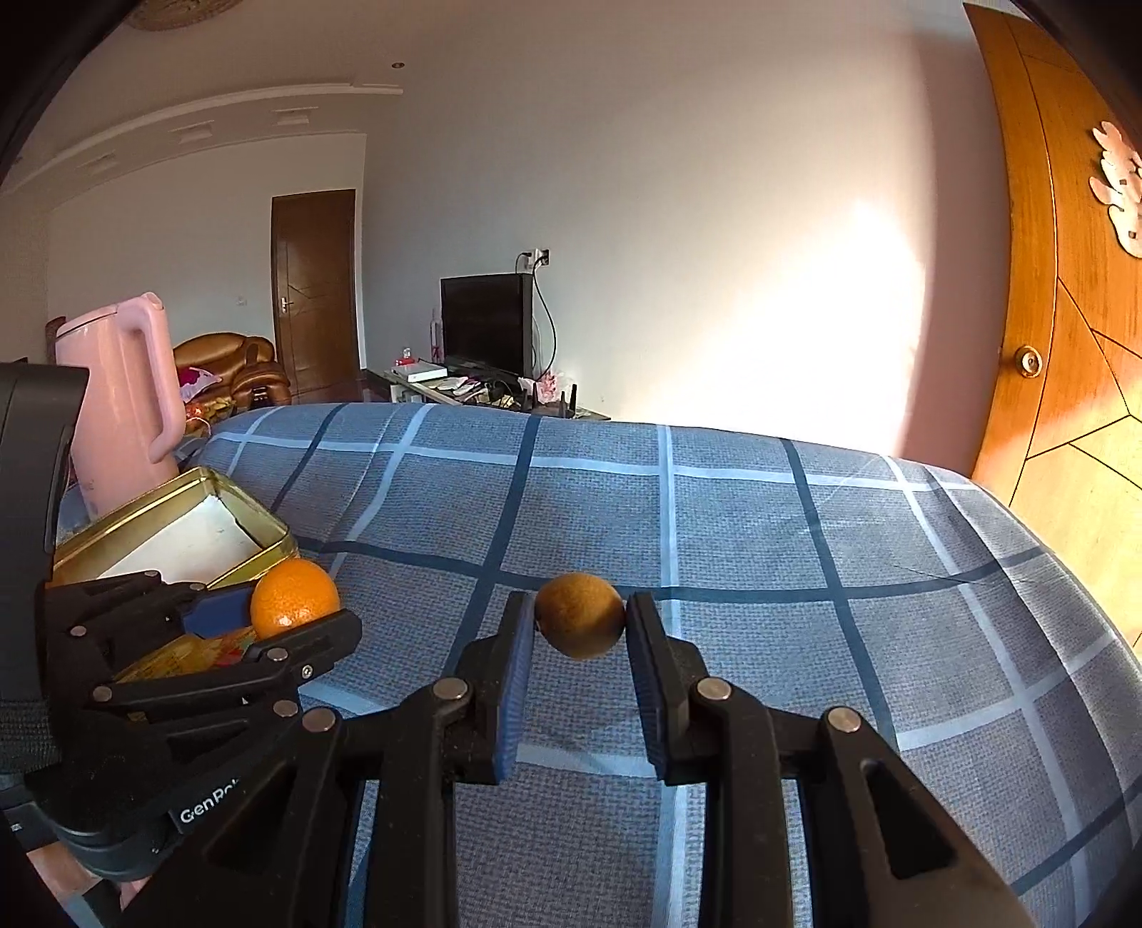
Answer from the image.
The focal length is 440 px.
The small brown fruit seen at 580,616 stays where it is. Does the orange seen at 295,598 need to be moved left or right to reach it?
right
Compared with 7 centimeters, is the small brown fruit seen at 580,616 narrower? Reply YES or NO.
YES
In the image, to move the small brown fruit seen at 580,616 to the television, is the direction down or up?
up
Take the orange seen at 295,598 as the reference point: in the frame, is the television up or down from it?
up
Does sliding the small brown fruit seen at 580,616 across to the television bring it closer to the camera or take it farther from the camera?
farther
